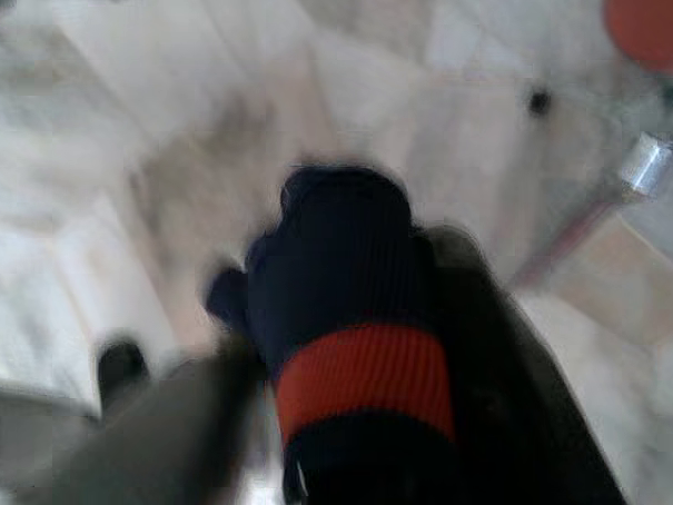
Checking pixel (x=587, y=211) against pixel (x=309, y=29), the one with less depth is pixel (x=587, y=211).
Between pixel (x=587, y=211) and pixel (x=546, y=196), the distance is 26.8 cm.
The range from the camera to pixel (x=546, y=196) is 65.9 cm.
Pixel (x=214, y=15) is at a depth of 68.4 cm.
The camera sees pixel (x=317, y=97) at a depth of 67.4 cm.
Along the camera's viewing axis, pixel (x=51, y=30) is 69.6 cm out.
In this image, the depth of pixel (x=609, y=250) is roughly 65.8 cm.
